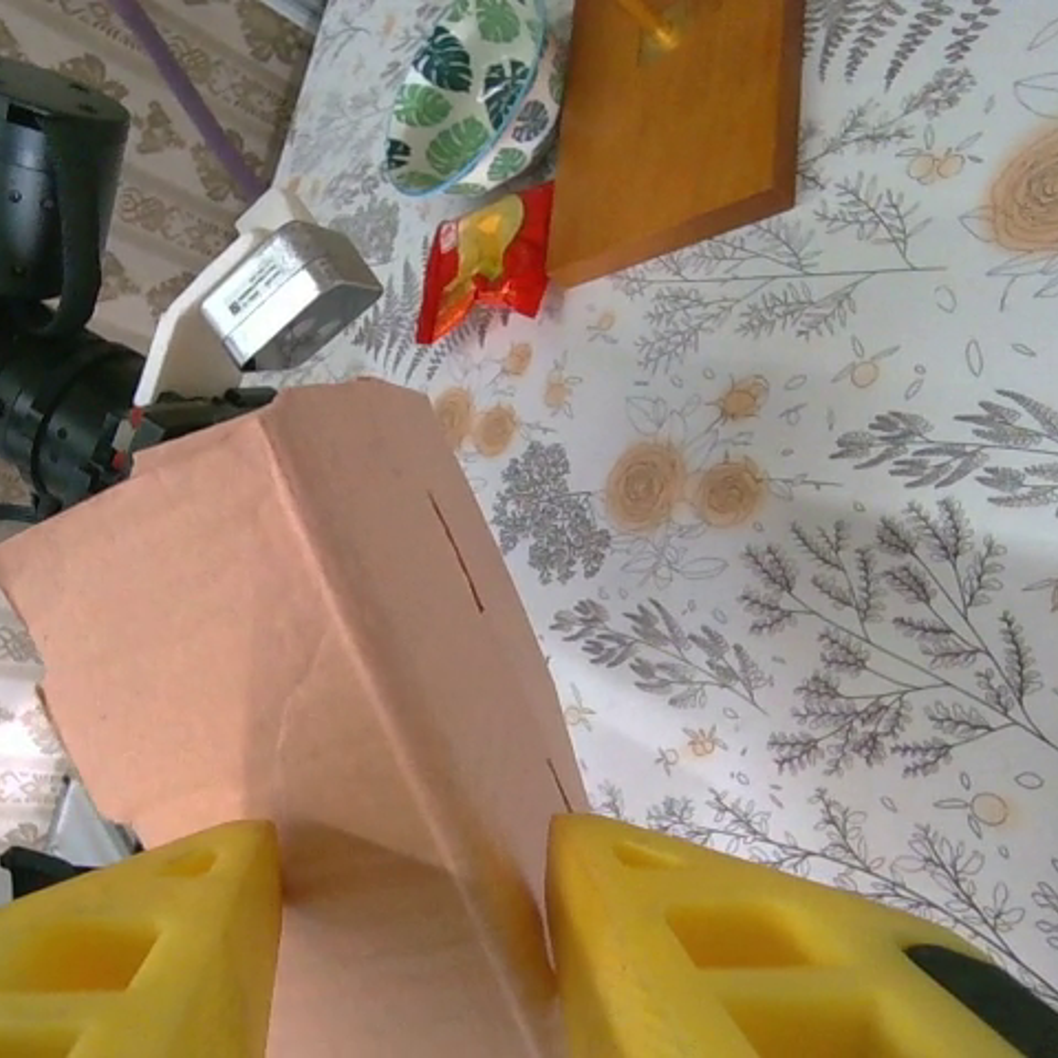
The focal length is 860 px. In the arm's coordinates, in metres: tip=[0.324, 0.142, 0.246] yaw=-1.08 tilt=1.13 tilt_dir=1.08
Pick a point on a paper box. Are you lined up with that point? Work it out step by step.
Paper box: at (276, 622)
Going straight down, the gripper lands at: (414, 856)
Gap right in the picture: about 0.004 m
Gap up in the picture: about 0.022 m
Picture right, in the arm's axes = (cos(yaw), sin(yaw)) = (cos(-1.08), sin(-1.08)) = (0.471, -0.882)
Picture up, in the arm's axes = (-sin(yaw), cos(yaw)) = (0.882, 0.471)
Move = gap right * picture right + gap up * picture up = 0.004 * (0.471, -0.882) + 0.022 * (0.882, 0.471) = (0.021, 0.007) m
New position = tip + move = (0.324, 0.142) + (0.021, 0.007) = (0.345, 0.149) m
Length of the move = sqrt(0.021^2 + 0.007^2) = 0.022 m
Lined up (within 0.02 m)? 0.022 >= 0.02, so no
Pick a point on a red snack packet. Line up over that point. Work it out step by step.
Red snack packet: at (488, 258)
Going straight down, the gripper lands at: (414, 856)
Gap right in the picture: about -0.168 m, ignoring height (the point only appears right of the landing spot because of the viewpoint)
Gap up in the picture: about 0.309 m
Picture right, in the arm's axes = (cos(yaw), sin(yaw)) = (cos(-1.08), sin(-1.08)) = (0.471, -0.882)
Picture up, in the arm's axes = (-sin(yaw), cos(yaw)) = (0.882, 0.471)
Move = gap right * picture right + gap up * picture up = -0.168 * (0.471, -0.882) + 0.309 * (0.882, 0.471) = (0.193, 0.294) m
New position = tip + move = (0.324, 0.142) + (0.193, 0.294) = (0.517, 0.436) m
Length of the move = sqrt(0.193^2 + 0.294^2) = 0.352 m
Already lined up (within 0.02 m)? 0.352 >= 0.02, so no
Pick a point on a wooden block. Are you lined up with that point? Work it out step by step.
Wooden block: at (677, 142)
Going straight down, the gripper lands at: (414, 856)
Gap right in the picture: about -0.055 m, ignoring height (the point only appears right of the landing spot because of the viewpoint)
Gap up in the picture: about 0.299 m
Picture right, in the arm's axes = (cos(yaw), sin(yaw)) = (cos(-1.08), sin(-1.08)) = (0.471, -0.882)
Picture up, in the arm's axes = (-sin(yaw), cos(yaw)) = (0.882, 0.471)
Move = gap right * picture right + gap up * picture up = -0.055 * (0.471, -0.882) + 0.299 * (0.882, 0.471) = (0.238, 0.189) m
New position = tip + move = (0.324, 0.142) + (0.238, 0.189) = (0.562, 0.331) m
Length of the move = sqrt(0.238^2 + 0.189^2) = 0.304 m
Lined up (within 0.02 m)? 0.304 >= 0.02, so no
